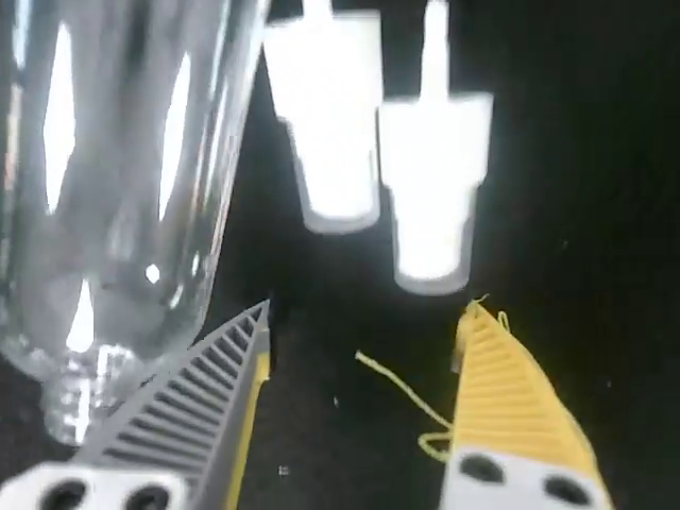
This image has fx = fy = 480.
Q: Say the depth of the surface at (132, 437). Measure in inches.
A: roughly 3.2 in
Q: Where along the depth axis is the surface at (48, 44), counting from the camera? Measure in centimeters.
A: roughly 10.9 cm
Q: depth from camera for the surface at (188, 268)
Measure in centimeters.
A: roughly 12.7 cm
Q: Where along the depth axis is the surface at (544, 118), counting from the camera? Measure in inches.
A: roughly 4.5 in
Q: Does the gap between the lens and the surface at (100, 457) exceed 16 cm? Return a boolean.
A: false
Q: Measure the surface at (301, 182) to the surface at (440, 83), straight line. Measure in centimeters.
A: roughly 4.1 cm
